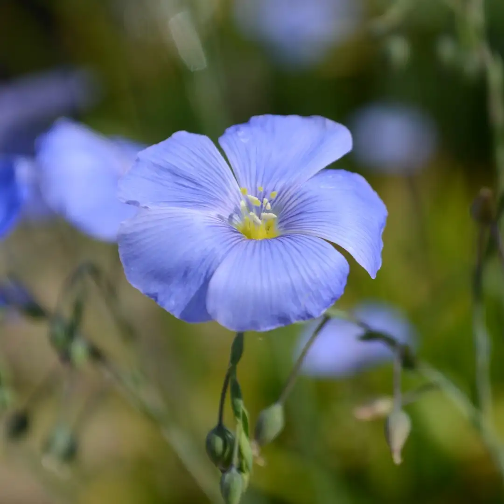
1. need distance the yellow flower center seen at 256,215 to the blue petal seen at 276,282
Report lengths in centimetres.
2.2 cm
2. How long would the blue petal seen at 276,282 be if I held it up to a ruler (centimetres)?
1.6 cm
